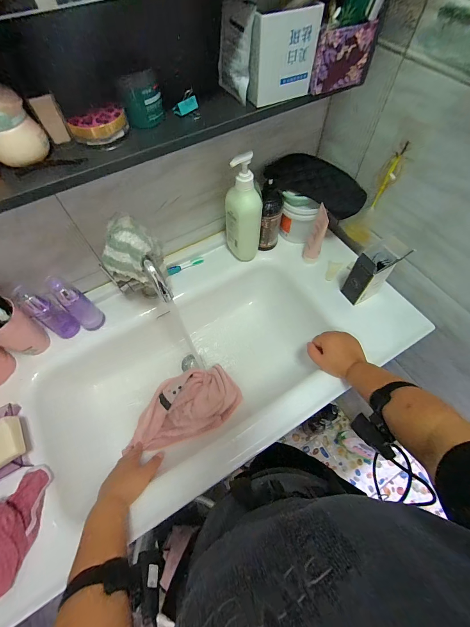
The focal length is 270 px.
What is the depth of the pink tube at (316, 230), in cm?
64.8
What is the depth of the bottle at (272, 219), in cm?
66.0
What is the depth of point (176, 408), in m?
0.61
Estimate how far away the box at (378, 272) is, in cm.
59.7
